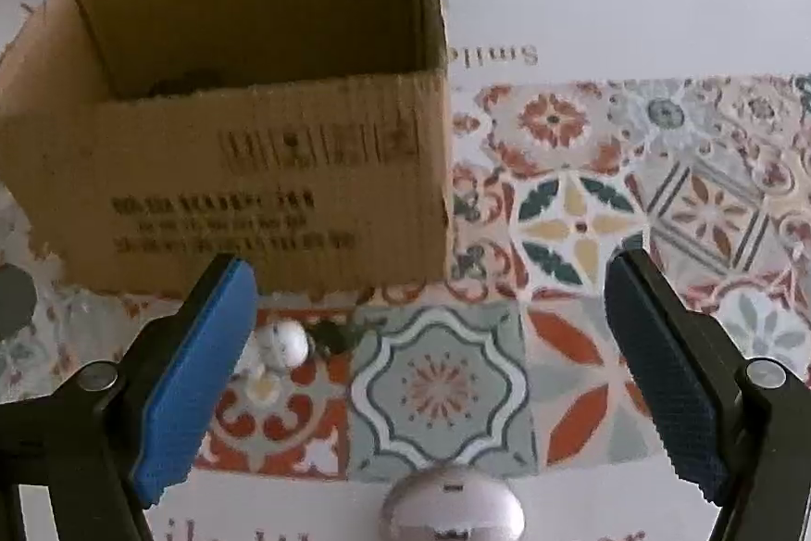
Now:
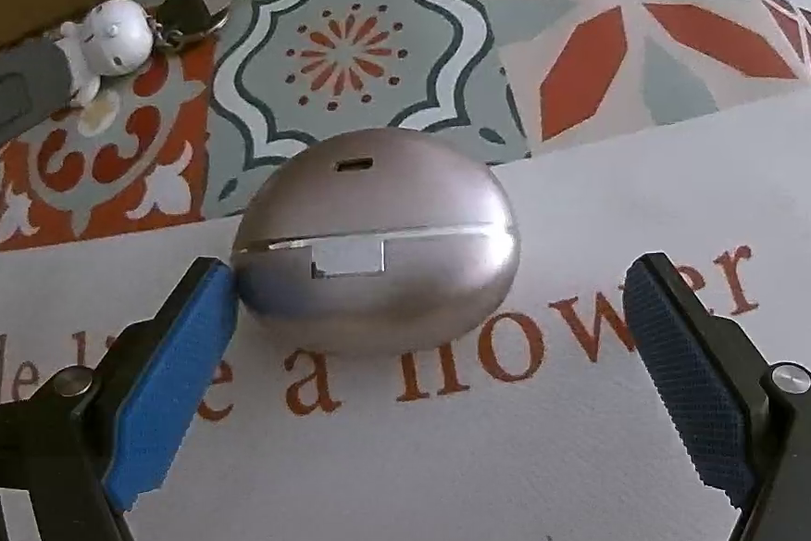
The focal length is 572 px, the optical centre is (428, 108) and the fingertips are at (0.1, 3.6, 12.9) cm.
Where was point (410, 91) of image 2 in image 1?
[477, 424]
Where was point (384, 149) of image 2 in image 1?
[469, 482]
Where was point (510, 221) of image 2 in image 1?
[524, 517]
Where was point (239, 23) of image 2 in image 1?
[368, 349]
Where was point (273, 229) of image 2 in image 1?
[411, 515]
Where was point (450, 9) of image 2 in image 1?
[506, 371]
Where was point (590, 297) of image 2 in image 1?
out of view
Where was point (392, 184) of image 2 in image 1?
[472, 500]
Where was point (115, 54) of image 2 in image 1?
[284, 360]
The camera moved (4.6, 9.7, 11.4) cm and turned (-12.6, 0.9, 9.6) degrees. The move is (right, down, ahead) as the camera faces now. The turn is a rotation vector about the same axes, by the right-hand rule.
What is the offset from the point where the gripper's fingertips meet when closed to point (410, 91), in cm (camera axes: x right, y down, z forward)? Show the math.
In image 1: (477, 424)
Lens distortion: too large to triangulate
Depth by eye: about 16.4 cm
Right of the camera = (x - centre x) * depth / focal length = (410 - 428) * 16.4 / 572 = -0.5 cm
Down from the camera = (y - centre y) * depth / focal length = (91 - 108) * 16.4 / 572 = -0.5 cm
Offset = (right, down, depth) - fingertips = (-0.5, -0.5, 16.4) - (0.1, 3.6, 12.9) = (-0.6, -4.1, 3.5) cm
Between the fingers? no
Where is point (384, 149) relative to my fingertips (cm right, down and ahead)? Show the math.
In image 1: (469, 482)
Lens distortion: too large to triangulate
Depth by eye: about 12.1 cm
Right of the camera = (x - centre x) * depth / focal length = (384 - 428) * 12.1 / 572 = -0.9 cm
Down from the camera = (y - centre y) * depth / focal length = (149 - 108) * 12.1 / 572 = 0.9 cm
Offset = (right, down, depth) - fingertips = (-0.9, 0.9, 12.1) - (0.1, 3.6, 12.9) = (-1.0, -2.7, -0.8) cm
Between the fingers? no
